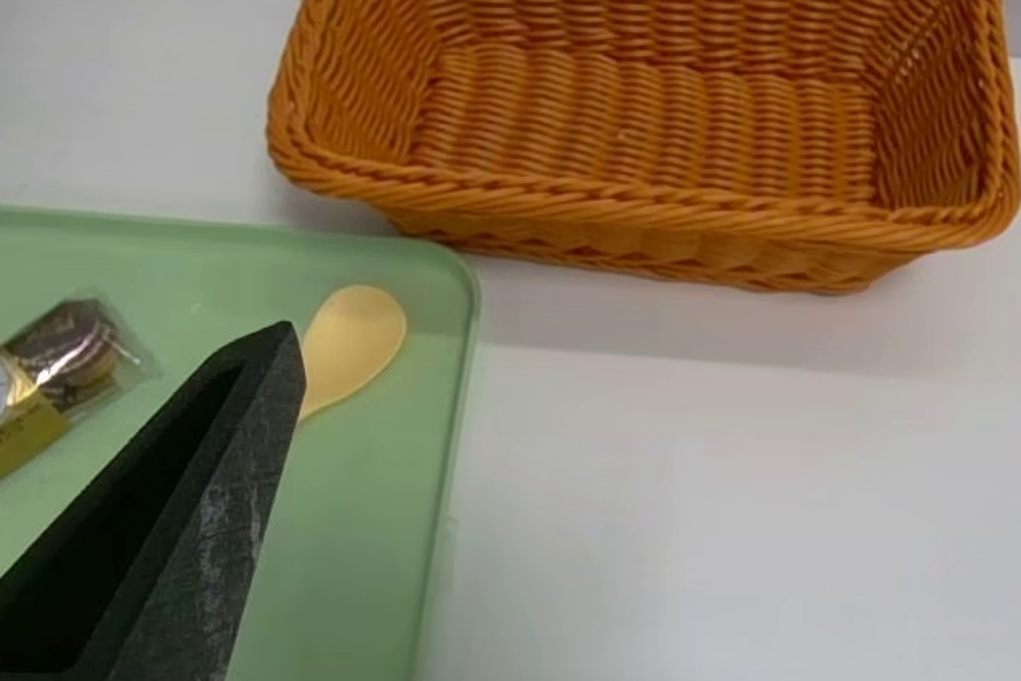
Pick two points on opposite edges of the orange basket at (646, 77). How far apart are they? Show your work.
Actual size ≈ 29.3 cm
Opposite edges: (289, 40), (1012, 116)
Apparent size = √((1012 − 289)² + (116 − 40)²) = 727 px
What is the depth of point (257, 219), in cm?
48.6
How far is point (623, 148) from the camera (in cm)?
50.3
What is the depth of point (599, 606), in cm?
40.2
